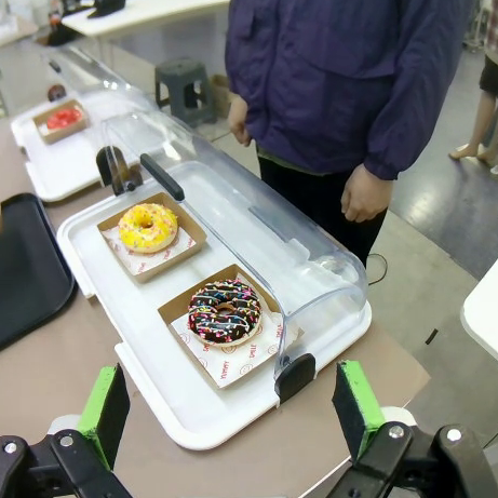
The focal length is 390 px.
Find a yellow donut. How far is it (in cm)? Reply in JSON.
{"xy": [148, 227], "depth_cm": 61.2}
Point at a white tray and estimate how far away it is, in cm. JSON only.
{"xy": [198, 414], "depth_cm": 42.9}
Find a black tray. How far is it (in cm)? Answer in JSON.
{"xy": [3, 286], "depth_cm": 56.1}
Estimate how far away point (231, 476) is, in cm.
38.5
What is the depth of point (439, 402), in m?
1.28
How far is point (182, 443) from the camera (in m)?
0.39
